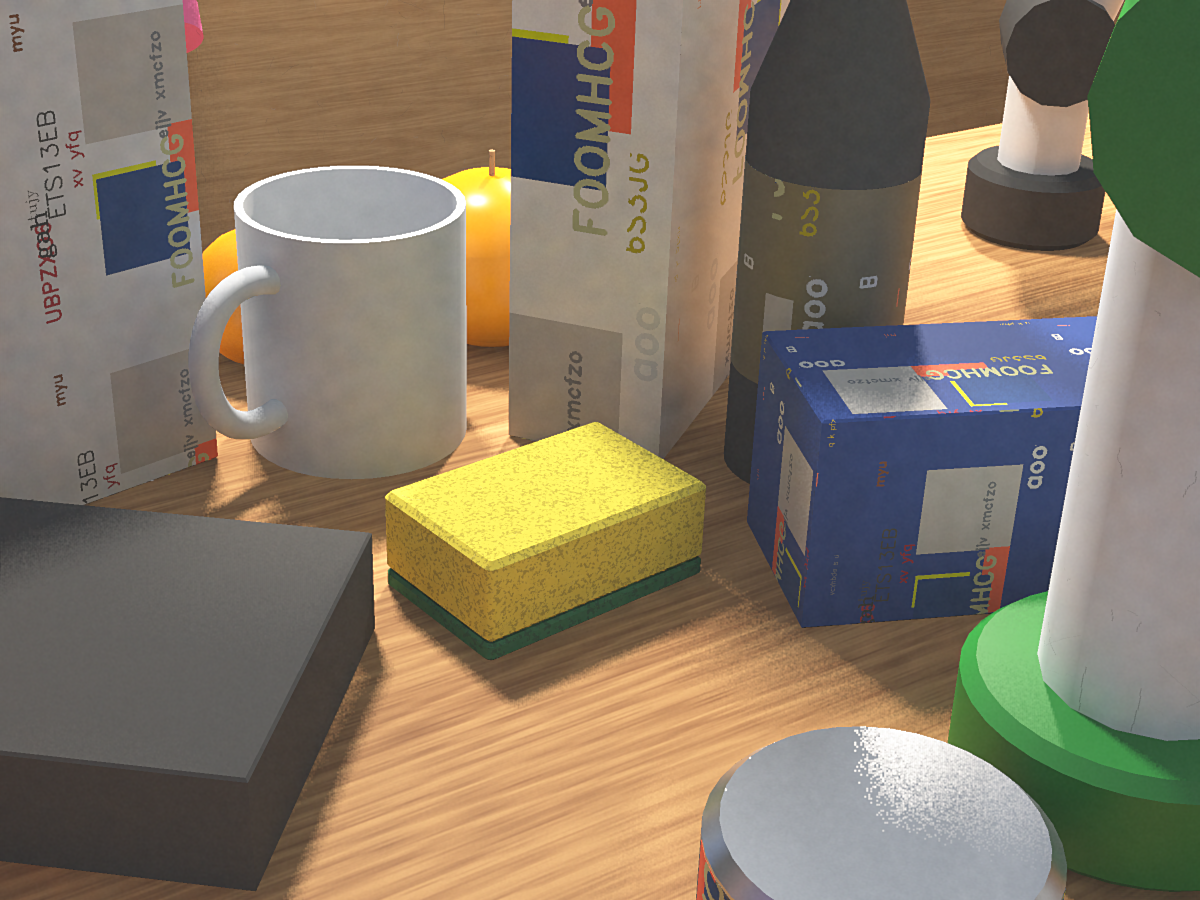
In this image, the depth of the surface at (561, 616) is roughly 53.5 centimetres.
In this image, the depth of the box near (915, 464) is roughly 52.3 centimetres.
In this image, the depth of the mug near (343, 322) is roughly 59.3 centimetres.
In this image, the depth of the sponge near (543, 537) is roughly 52.1 centimetres.
In this image, the depth of the surface at (298, 594) is roughly 48.7 centimetres.
In this image, the depth of the surface at (714, 652) is roughly 53.1 centimetres.
